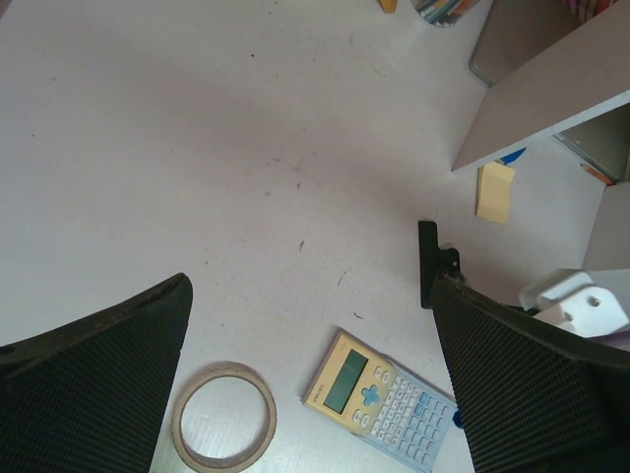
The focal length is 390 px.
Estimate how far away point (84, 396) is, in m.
0.082
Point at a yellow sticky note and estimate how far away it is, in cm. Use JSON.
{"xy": [493, 184], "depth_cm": 49.5}
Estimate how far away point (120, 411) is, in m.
0.097
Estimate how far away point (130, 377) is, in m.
0.100
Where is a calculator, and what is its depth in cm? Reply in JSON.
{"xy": [359, 388], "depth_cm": 38.6}
